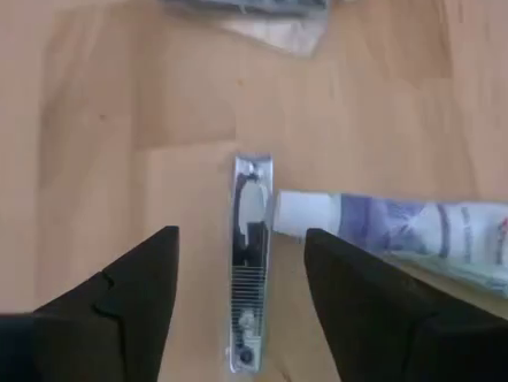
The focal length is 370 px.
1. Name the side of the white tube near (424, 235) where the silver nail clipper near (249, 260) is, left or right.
Left.
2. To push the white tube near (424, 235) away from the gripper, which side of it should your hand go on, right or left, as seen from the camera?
Left.
